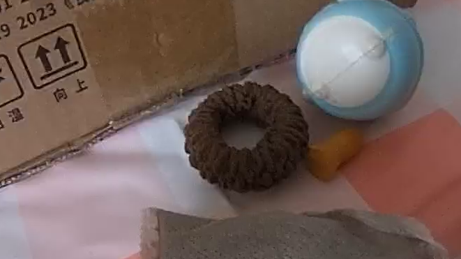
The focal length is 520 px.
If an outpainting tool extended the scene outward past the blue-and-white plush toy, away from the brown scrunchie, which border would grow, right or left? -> right
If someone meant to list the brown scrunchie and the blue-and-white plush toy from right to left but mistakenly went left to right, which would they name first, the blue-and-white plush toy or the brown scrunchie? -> the brown scrunchie
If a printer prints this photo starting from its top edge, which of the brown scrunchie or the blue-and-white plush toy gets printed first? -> the blue-and-white plush toy
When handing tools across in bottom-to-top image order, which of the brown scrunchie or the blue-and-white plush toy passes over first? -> the brown scrunchie
